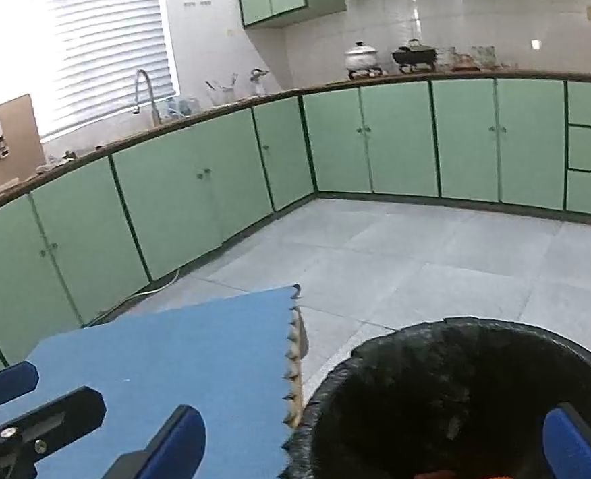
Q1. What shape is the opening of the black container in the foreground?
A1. Round

Q2. Measure the straight-line distance from pixel <331, 1> to the bin seen at <475, 461>. Measure in meters. Just the number.
A2. 2.87

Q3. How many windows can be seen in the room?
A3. There is one window in view.

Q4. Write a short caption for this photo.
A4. Gripper in a kitchen with green cabinets

Q5. So how far away from us is the bin seen at <475, 461> in this picture (meters)? Just the number.
A5. 0.46

